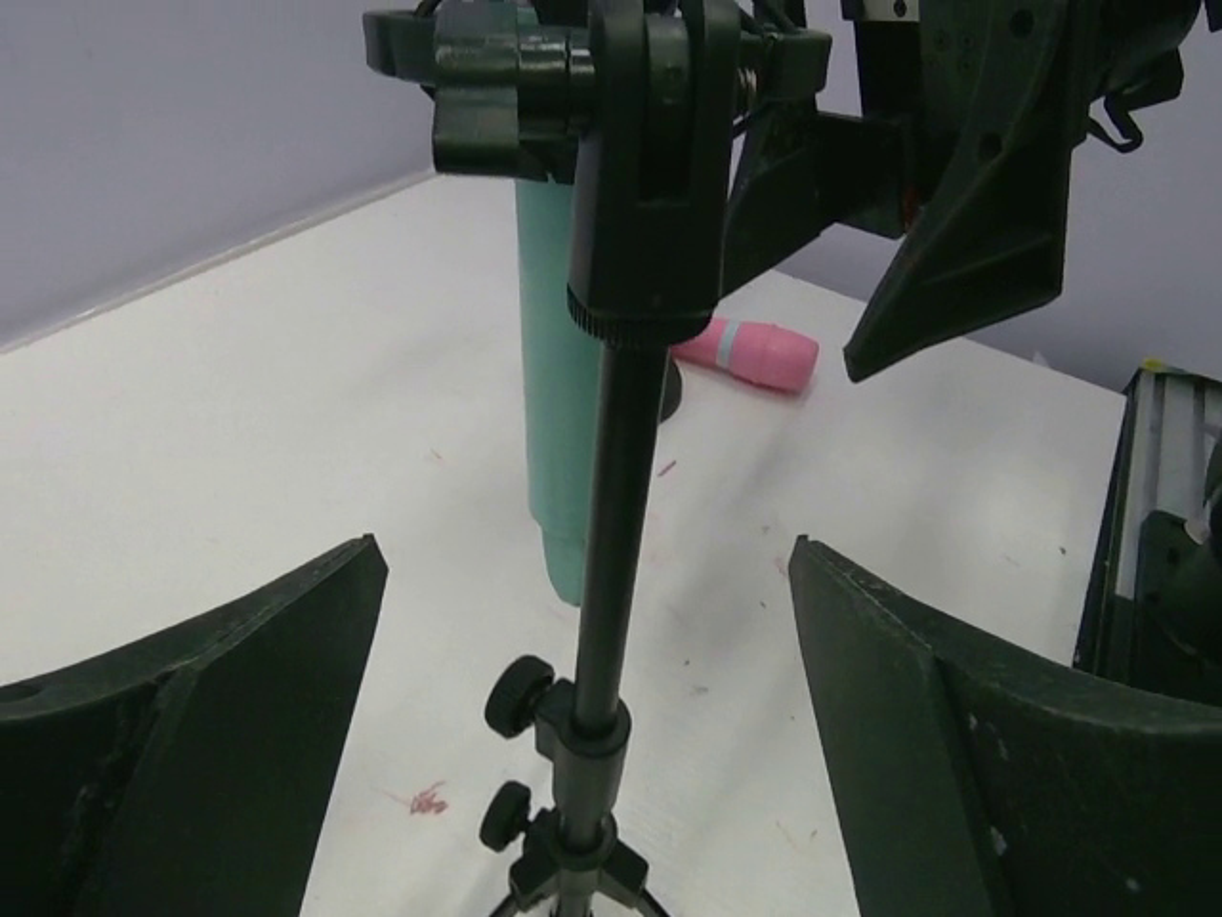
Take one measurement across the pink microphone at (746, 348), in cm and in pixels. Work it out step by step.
Physical size ≈ 4.1 cm
Endpoints: (737, 376), (755, 323)
Apparent size = √((755 - 737)² + (376 - 323)²) = 56 px
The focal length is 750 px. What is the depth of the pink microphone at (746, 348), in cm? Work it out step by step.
Distance from the camera = focal length × physical size / apparent size = 750 × 4.1 / 56 = 54.9 cm
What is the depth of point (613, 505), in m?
0.133
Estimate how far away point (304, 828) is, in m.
0.114
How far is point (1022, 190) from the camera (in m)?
0.240
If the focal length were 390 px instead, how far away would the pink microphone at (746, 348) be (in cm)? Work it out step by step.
Distance from the camera = focal length × physical size / apparent size = 390 × 4.1 / 56 = 28.6 cm
